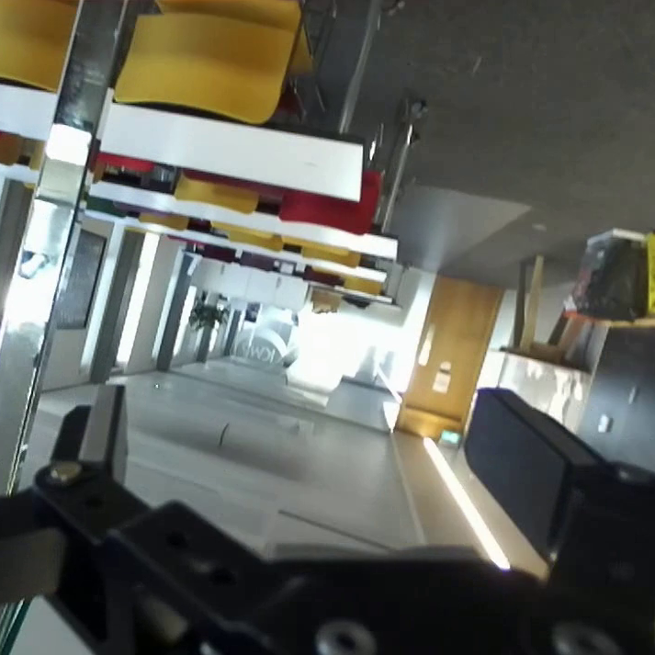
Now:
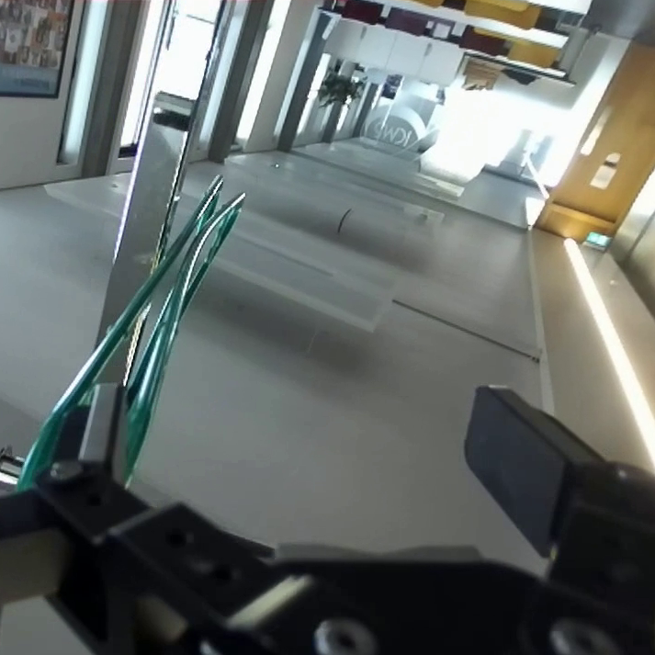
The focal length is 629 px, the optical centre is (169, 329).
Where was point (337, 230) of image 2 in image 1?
[219, 444]
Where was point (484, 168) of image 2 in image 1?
[343, 379]
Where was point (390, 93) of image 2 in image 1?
[252, 317]
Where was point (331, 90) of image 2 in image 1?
[200, 316]
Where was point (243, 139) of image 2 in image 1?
[123, 362]
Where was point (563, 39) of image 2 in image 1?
[383, 275]
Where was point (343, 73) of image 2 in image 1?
[209, 302]
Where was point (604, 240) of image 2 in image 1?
[455, 437]
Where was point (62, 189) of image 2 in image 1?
out of view
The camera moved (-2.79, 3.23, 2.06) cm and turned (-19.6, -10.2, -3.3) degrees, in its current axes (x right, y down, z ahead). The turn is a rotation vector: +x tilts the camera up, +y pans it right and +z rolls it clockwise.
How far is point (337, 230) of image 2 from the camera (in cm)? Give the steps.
Same point in image 1: (219, 444)
Lens distortion: small
With the camera's turn undone = (219, 444) rotated by (19.6, 10.2, 3.3) degrees = (334, 233)
Disparity in x = 334 - 337 = -3 px, too small to triangulate
Estimated depth ≈ 661.9 cm
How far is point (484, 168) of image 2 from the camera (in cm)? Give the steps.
Same point in image 1: (343, 379)
Lens distortion: small
With the camera's turn undone = (343, 379) rotated by (19.6, 10.2, 3.3) degrees = (483, 170)
Disparity in y = 170 - 168 = 2 px, too small to triangulate
Estimated depth ≈ 808.4 cm
